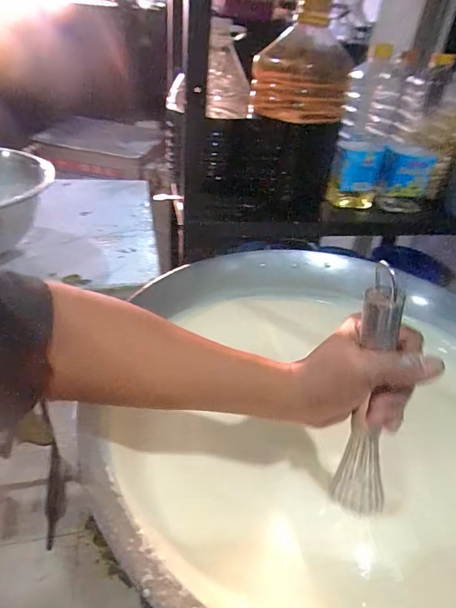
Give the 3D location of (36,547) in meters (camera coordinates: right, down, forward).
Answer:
(-0.564, 0.717, 1.152)

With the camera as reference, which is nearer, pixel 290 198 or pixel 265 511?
pixel 265 511

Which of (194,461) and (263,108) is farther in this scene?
(263,108)

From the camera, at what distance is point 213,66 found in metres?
0.675

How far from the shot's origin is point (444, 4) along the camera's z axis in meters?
0.914

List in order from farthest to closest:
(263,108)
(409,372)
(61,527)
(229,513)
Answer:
(61,527)
(263,108)
(229,513)
(409,372)

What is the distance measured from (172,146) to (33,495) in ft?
3.908

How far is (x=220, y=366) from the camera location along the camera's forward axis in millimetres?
305

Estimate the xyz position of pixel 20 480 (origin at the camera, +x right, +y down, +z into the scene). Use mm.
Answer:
(-695, 592, 1313)

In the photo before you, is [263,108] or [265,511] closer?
[265,511]

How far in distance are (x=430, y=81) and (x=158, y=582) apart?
78.8cm

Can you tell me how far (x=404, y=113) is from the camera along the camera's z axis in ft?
2.318

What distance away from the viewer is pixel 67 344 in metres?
0.289

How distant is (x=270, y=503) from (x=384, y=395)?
177 mm

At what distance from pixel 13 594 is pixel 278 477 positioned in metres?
1.130

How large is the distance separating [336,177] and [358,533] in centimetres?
61.0

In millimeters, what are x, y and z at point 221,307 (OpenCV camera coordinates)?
(-10, 6, 649)

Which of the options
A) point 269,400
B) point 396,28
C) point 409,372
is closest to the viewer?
point 409,372

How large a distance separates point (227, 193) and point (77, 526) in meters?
1.083

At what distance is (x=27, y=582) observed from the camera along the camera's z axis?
1.109 metres

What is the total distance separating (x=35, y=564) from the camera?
1.134 metres

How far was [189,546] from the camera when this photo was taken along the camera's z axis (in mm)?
341

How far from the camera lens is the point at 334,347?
0.286m
